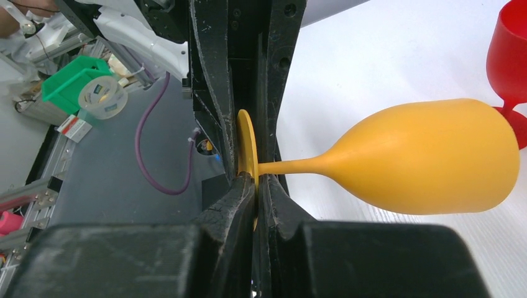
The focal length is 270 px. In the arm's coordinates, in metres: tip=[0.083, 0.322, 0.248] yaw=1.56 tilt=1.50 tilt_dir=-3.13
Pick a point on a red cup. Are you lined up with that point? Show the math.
Red cup: at (508, 49)
Going straight down, the gripper lands at: (256, 180)
Offset right in the picture ~ 0.213 m
Offset up in the picture ~ 0.147 m
Picture right, in the arm's axes = (cos(yaw), sin(yaw)) = (cos(1.56), sin(1.56)) = (0.011, 1.000)
Picture up, in the arm's axes = (-sin(yaw), cos(yaw)) = (-1.000, 0.011)
Move = offset right * picture right + offset up * picture up = 0.213 * (0.011, 1.000) + 0.147 * (-1.000, 0.011) = (-0.145, 0.215) m
Target = tip + move = (0.083, 0.322) + (-0.145, 0.215) = (-0.062, 0.537) m
Distance to move = sqrt((-0.145)**2 + 0.215**2) = 0.259 m
Lined up (within 0.02 m)? 0.259 >= 0.02, so no
